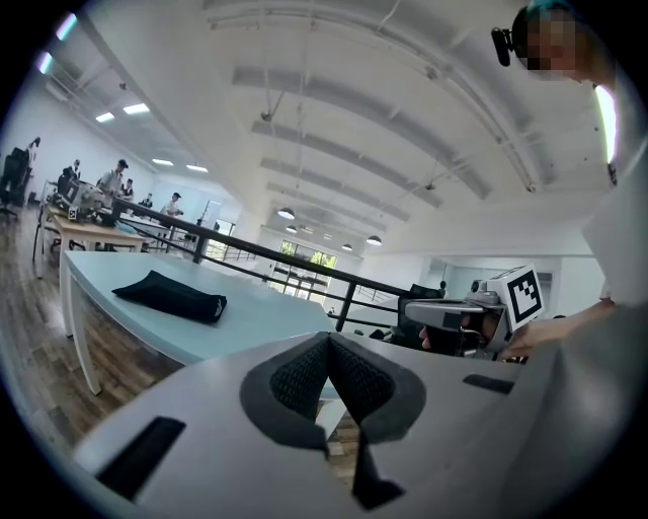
[request] I'd like the distance from the camera to the surface at (400, 257). (in m) Answer in JSON.
[reply] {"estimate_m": 5.66}
[request] Out of the surface at (451, 212) and the surface at (338, 226), which is closer in? Answer in JSON.
[reply] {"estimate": "surface at (451, 212)"}
[request] Find the depth of the surface at (399, 201). (in m) Answer in JSON.
[reply] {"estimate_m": 4.69}
[request] Looking at this photo, is the surface at (205, 300) or the surface at (294, 234) farther from where the picture was taken? Answer in JSON.
[reply] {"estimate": "surface at (294, 234)"}
[request] Measure how far the surface at (205, 300) and the surface at (399, 201) are from each other. (in m) Answer in JSON.
[reply] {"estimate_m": 5.53}
[request] Can you tell how far the surface at (350, 152) is from the camera (m)? Answer in JSON.
[reply] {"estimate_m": 3.45}
